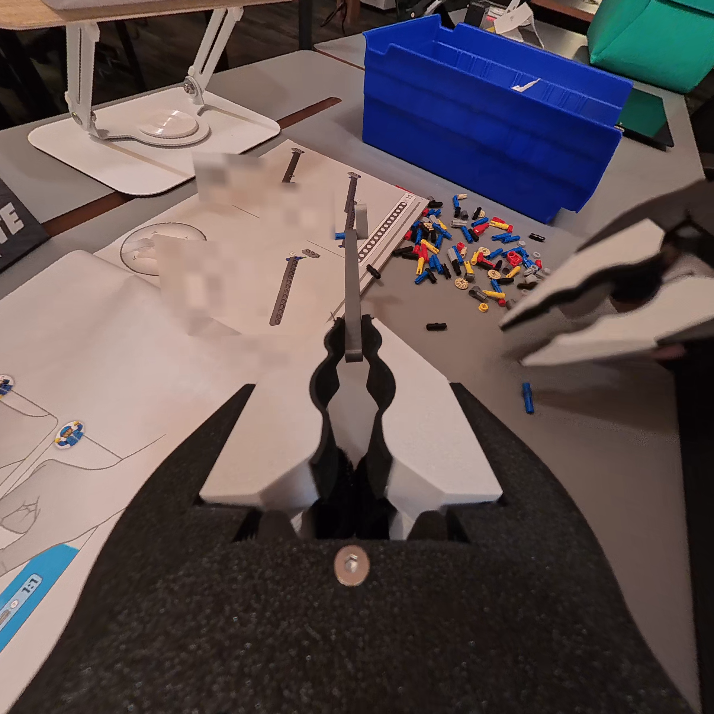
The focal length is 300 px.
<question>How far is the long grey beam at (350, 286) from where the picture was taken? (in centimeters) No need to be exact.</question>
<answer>It's 16 centimeters away.</answer>
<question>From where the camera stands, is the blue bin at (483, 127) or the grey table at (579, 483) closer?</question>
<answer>The nearer one is the grey table.</answer>
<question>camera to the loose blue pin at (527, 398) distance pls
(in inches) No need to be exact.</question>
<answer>Around 9 inches.</answer>
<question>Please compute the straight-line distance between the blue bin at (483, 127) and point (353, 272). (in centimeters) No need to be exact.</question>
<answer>About 29 centimeters apart.</answer>
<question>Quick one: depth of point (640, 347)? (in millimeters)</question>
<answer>Close to 162 millimeters.</answer>
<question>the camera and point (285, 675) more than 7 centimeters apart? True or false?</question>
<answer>False.</answer>
